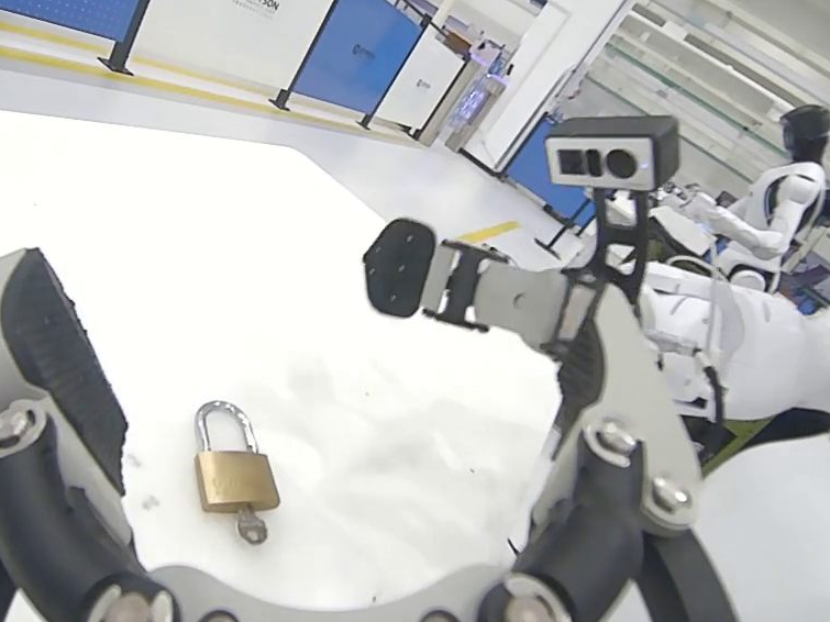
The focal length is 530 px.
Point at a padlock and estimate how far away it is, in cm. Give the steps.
Pixel: (236, 474)
Edges: (196, 483), (269, 462)
Apparent span = √((269 − 196)² + (483 − 462)²) = 76 px
Physical span ≈ 4.6 cm
Distance = focal length × physical span / apparent span = 530 × 4.6 / 76 = 32.1 cm
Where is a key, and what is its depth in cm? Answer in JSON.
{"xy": [247, 526], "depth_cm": 29.1}
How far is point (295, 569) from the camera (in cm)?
28.9
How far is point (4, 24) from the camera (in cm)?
211.5
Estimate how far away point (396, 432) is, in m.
0.44
